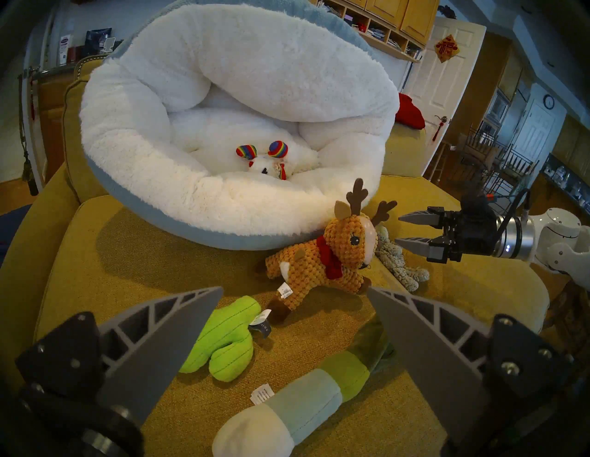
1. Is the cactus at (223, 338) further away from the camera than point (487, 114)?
no
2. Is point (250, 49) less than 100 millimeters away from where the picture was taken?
no
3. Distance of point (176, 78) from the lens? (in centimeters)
28.9 centimeters
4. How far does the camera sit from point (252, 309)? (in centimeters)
24.5 centimeters
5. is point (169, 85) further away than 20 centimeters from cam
yes
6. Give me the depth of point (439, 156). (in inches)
107.5 inches
